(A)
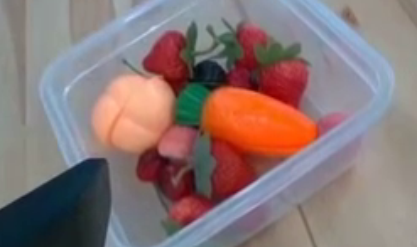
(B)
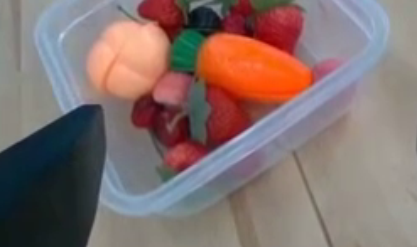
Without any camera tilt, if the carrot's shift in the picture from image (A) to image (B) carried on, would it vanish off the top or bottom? Top.
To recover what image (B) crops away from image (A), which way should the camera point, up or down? Up.
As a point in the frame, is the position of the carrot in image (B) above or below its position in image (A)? Above.
